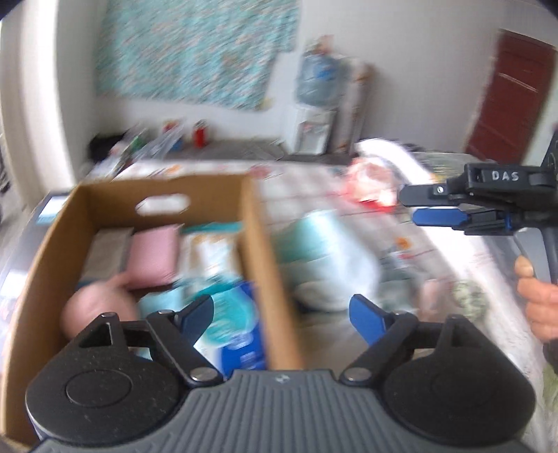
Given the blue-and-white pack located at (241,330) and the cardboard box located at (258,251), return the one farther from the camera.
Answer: My answer is the cardboard box.
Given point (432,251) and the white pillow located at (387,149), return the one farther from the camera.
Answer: My answer is the white pillow located at (387,149).
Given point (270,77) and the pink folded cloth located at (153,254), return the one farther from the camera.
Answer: My answer is point (270,77).
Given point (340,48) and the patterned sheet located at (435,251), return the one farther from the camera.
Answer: My answer is point (340,48).
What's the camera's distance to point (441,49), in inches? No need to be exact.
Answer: Roughly 59 in.
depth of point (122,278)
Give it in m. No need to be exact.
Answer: Point (122,278) sits about 0.29 m away.
